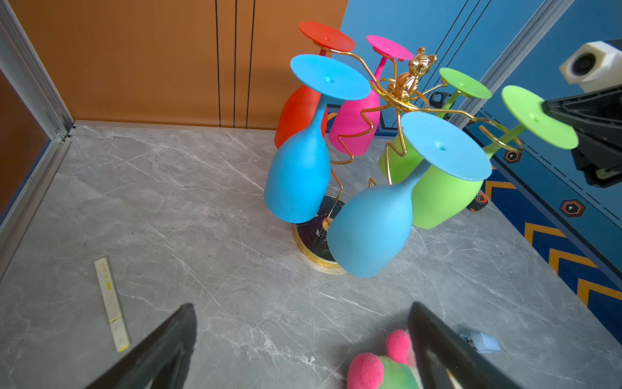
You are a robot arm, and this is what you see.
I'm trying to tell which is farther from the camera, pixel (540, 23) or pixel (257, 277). pixel (540, 23)
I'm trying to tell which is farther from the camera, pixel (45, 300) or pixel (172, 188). pixel (172, 188)
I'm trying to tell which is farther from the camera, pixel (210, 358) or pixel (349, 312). pixel (349, 312)
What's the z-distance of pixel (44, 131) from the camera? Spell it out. forty-five centimetres
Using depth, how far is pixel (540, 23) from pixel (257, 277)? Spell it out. ninety-eight centimetres
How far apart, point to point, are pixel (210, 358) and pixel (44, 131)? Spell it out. fifty-five centimetres
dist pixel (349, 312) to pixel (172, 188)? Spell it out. forty centimetres
